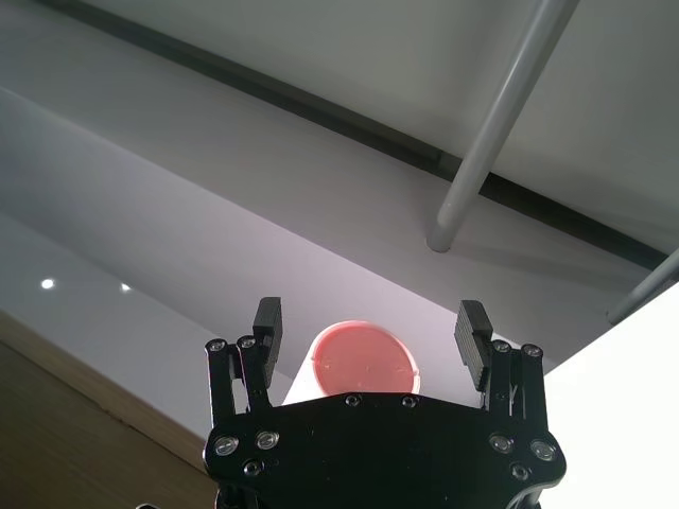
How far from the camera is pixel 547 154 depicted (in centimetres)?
83.1

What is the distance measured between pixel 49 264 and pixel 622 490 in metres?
1.453

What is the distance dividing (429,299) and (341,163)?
40.0 centimetres

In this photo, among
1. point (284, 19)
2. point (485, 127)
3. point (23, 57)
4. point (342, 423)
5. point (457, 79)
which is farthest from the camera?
point (23, 57)

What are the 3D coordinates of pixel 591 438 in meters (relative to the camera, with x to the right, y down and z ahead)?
(0.257, 0.185, 0.426)

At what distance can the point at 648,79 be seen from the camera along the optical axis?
2.251 feet

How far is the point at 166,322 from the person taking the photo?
1.194 m

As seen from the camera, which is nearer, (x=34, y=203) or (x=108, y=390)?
(x=108, y=390)

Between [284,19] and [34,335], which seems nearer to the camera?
[284,19]

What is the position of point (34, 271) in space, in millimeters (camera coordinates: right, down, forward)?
(-914, 38, 1230)

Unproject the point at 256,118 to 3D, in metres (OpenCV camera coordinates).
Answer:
(-0.210, -0.344, 1.018)

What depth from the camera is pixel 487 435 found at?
0.107 meters

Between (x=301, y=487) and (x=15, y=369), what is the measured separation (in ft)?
4.349

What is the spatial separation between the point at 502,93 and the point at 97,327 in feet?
3.763

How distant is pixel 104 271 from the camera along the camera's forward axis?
1263 millimetres

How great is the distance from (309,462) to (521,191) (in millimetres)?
964

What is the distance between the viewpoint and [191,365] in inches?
44.30

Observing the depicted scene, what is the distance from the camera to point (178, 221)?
2.987ft

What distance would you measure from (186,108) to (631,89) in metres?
0.911

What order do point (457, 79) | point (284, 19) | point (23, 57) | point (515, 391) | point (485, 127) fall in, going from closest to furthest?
point (515, 391), point (485, 127), point (457, 79), point (284, 19), point (23, 57)

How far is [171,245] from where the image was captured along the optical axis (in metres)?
0.987

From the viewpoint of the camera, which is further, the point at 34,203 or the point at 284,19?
the point at 34,203

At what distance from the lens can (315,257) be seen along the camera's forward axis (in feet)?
2.536
